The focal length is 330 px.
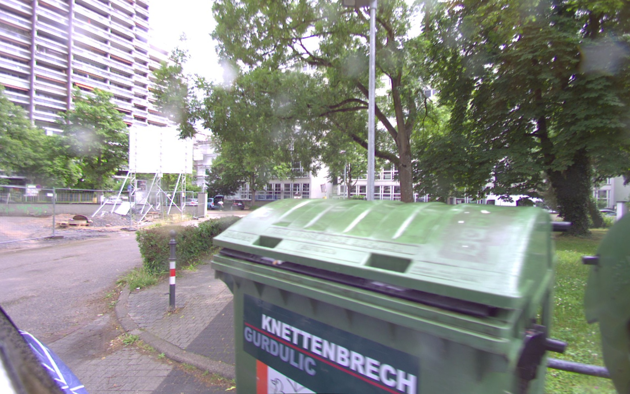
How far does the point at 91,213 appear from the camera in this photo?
85.3ft

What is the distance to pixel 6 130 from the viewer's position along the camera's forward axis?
31.8m

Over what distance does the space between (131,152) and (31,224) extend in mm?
10213

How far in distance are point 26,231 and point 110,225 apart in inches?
149

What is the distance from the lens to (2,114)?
31.8m

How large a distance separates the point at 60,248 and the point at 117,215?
1245cm

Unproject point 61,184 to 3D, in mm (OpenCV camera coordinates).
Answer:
(-36247, -1695, 47674)

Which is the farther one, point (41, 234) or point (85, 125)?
point (85, 125)

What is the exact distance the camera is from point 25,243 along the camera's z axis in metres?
13.1

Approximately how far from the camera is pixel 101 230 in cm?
1784

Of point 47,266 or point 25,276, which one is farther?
point 47,266

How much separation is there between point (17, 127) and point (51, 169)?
14215 millimetres

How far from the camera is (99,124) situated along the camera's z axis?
32.1 metres

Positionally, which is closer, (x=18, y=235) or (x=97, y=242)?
(x=97, y=242)

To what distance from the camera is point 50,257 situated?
919cm

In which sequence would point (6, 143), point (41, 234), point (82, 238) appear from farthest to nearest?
point (6, 143) → point (41, 234) → point (82, 238)

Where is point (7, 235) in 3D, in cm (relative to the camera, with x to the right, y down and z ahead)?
(-1390, 179, 1505)

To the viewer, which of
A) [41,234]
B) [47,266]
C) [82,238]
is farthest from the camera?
[41,234]

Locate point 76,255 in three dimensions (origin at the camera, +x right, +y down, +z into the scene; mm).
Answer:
(-6822, 1704, 9564)

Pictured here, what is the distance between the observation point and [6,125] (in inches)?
1268

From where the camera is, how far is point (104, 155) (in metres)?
28.8

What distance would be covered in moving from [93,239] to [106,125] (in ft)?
64.1

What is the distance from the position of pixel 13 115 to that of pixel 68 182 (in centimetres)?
2671
